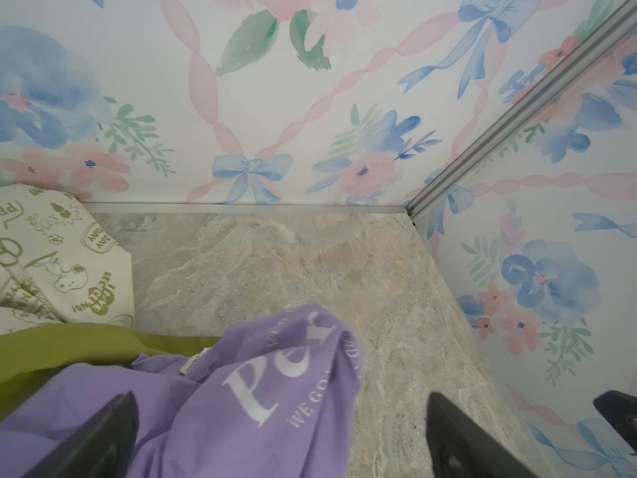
How far is the spot at pixel 552,53 from where the picture was taken (centimeters)?
57.6 cm.
How far is the spot at pixel 508,246 from where the picture was taken (centimeters)?
70.3 cm.
How far is the spot at pixel 335,455 from where the picture was taken (centimeters)?
23.0 cm.
How far is the spot at pixel 308,108 from where the picture was taken (centimeters)?
45.4 cm.
